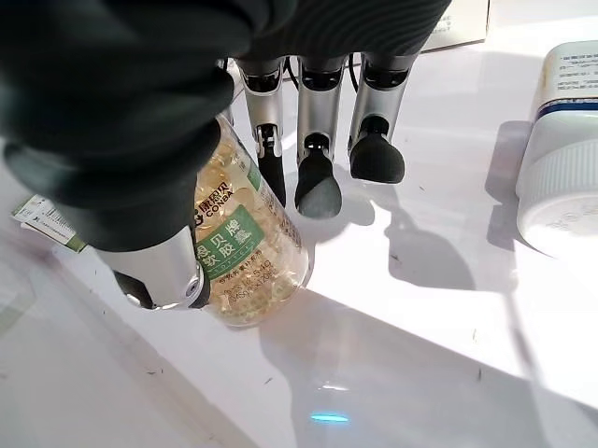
Input: Report the depth value at point [432, 49]. (Unit: centimeters) Tell me briefly.
Output: The scene depth at point [432, 49] is 18.9 cm.
Input: Point [35, 219] — depth? (Unit: centimeters) Tell me briefly.
Output: The depth of point [35, 219] is 20.0 cm.
Input: Let me check the distance from point [35, 219] to point [432, 49]. (Unit: centimeters) Use a full sentence.
Output: A string stretched from point [35, 219] to point [432, 49] would measure 29.3 cm.
